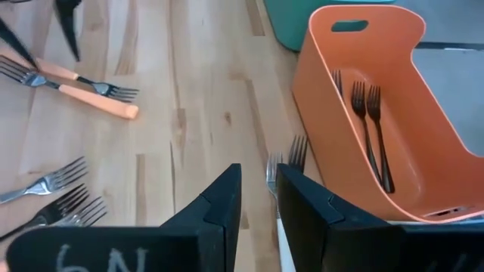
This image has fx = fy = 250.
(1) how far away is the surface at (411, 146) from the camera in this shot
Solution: Estimated at 36.8 cm.
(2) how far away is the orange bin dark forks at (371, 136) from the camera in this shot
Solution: Estimated at 38.0 cm.
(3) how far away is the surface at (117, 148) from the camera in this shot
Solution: Estimated at 31.5 cm.
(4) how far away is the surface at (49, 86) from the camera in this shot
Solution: Estimated at 33.6 cm.
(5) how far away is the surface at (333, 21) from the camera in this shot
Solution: Estimated at 33.7 cm.
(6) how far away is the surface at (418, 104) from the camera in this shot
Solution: Estimated at 35.5 cm.
